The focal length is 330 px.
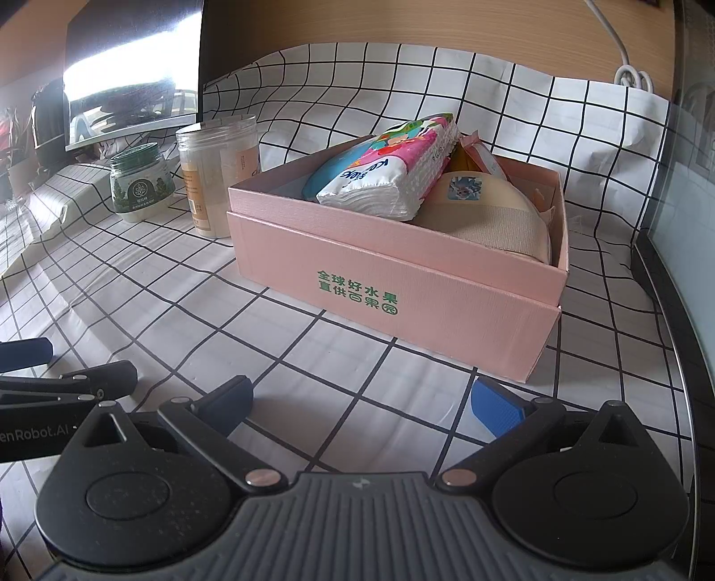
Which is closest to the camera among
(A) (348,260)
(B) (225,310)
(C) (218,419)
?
(C) (218,419)

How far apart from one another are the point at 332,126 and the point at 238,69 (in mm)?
243

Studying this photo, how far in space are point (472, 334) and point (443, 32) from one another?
0.361 meters

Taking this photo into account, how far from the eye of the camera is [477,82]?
0.294m

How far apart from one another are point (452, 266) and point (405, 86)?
12.35 inches

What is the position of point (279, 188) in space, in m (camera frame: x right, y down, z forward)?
(-0.054, -0.076, 0.215)

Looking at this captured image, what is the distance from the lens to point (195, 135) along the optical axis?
0.211 meters

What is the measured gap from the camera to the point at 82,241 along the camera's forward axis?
0.280 metres

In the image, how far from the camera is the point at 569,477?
0.047 meters

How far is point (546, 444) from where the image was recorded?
6.9 cm

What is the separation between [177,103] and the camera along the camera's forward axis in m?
0.341

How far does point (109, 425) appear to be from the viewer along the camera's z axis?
0.064 meters

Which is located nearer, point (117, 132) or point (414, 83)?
point (414, 83)

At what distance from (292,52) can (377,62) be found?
14.4cm

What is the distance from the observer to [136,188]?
11.21 inches

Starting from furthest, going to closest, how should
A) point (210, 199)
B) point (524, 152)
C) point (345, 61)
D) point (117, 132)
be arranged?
point (117, 132), point (345, 61), point (524, 152), point (210, 199)

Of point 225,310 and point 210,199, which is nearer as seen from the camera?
point 225,310

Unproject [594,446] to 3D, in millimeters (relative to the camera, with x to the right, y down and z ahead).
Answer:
(53, 33, 54)

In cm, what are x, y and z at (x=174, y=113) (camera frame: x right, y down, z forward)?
(-25.0, -25.4, 34.7)

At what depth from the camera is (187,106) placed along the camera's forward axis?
33.4 centimetres

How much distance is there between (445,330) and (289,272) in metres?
0.093

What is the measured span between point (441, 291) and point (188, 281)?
0.175 metres

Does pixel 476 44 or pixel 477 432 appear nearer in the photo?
pixel 477 432
